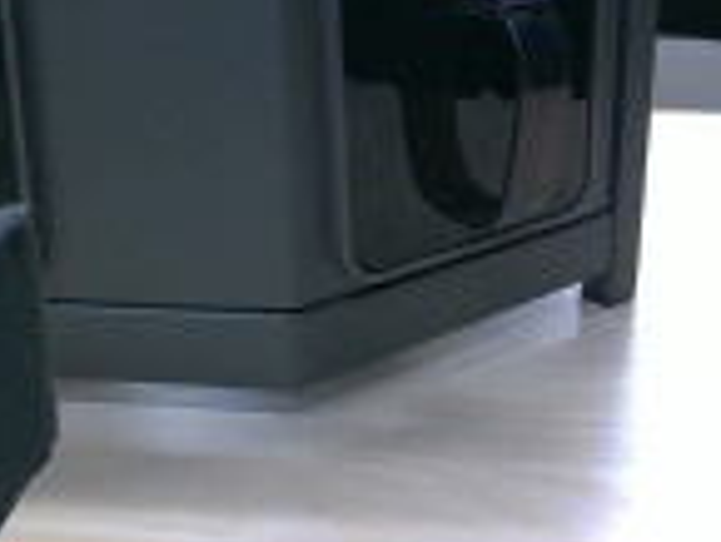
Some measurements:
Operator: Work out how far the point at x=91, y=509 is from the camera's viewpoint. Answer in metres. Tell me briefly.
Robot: The camera depth at the point at x=91, y=509 is 0.245 m.
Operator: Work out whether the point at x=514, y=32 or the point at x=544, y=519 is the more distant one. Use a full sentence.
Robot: Comparing the point at x=544, y=519 and the point at x=514, y=32, the more distant object is the point at x=514, y=32.
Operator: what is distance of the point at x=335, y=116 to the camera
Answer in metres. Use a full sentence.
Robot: The point at x=335, y=116 lies at roughly 0.265 m from the camera.
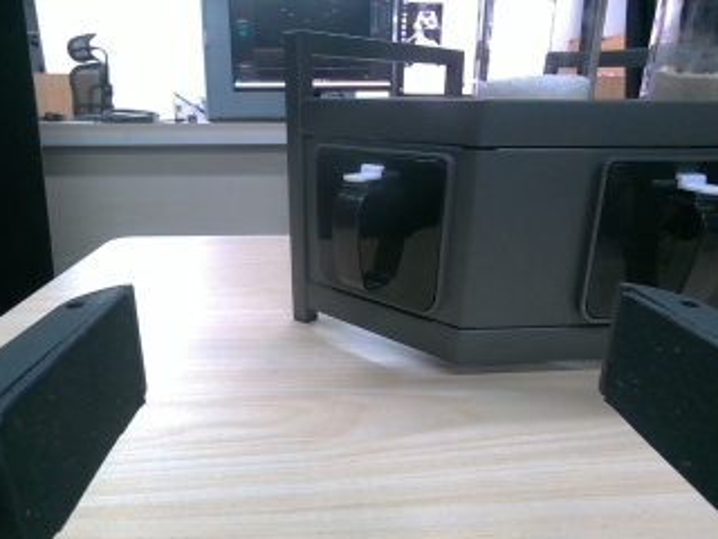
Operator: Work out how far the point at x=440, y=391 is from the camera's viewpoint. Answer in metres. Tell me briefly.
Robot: The camera depth at the point at x=440, y=391 is 0.262 m.
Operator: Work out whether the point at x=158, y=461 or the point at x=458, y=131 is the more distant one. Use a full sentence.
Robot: Comparing the point at x=458, y=131 and the point at x=158, y=461, the more distant object is the point at x=458, y=131.
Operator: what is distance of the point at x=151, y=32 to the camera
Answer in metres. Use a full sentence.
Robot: The point at x=151, y=32 lies at roughly 2.549 m from the camera.
